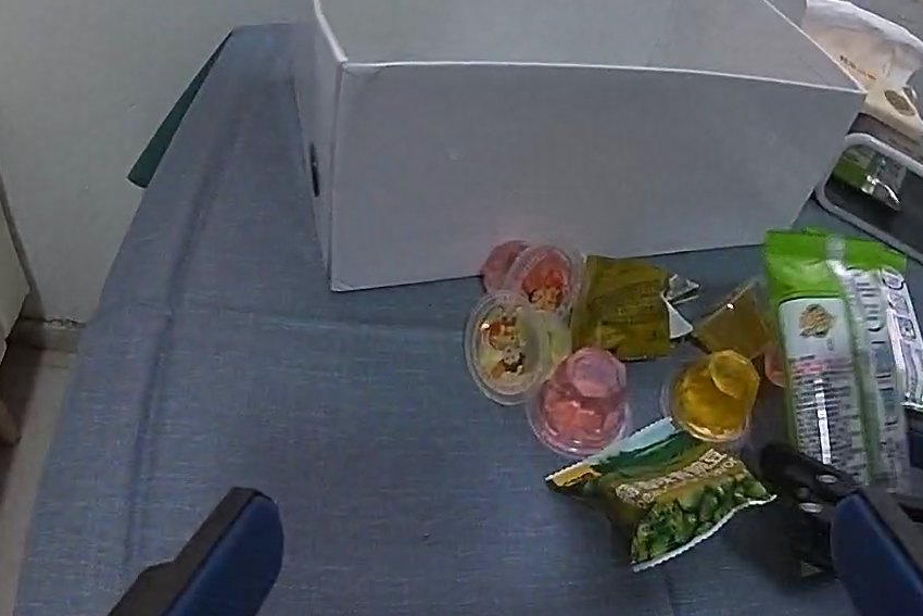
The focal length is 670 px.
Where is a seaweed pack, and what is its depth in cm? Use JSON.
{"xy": [842, 352], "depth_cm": 28.1}
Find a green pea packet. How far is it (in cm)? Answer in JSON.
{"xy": [668, 493], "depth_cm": 23.7}
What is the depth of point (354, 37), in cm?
40.8
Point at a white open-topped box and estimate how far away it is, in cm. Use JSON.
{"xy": [576, 156], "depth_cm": 29.4}
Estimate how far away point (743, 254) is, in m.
0.405
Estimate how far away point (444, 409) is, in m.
0.276
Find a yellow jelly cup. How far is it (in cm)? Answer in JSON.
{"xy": [711, 396], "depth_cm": 29.6}
